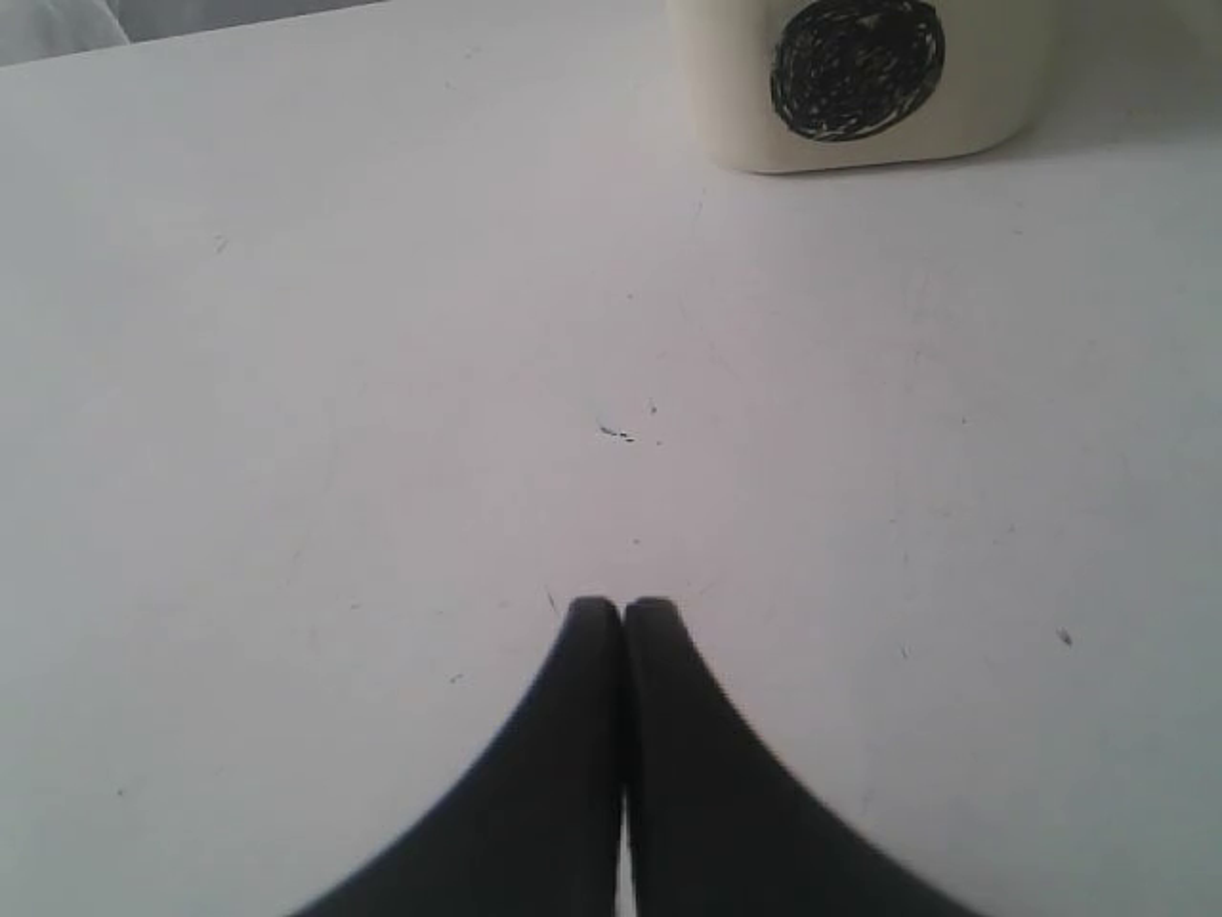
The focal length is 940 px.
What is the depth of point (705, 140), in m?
0.473
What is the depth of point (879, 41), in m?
0.410
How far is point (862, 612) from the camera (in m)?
0.279
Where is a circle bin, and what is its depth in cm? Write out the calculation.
Pixel: (858, 79)
Opposite edges: (690, 85), (1043, 85)
Span in pixels = 1043 − 690 = 353 px
Actual span ≈ 16.1 cm
Depth = focal length × actual span ÷ span in pixels = 940 × 16.1 ÷ 353 = 42.9 cm
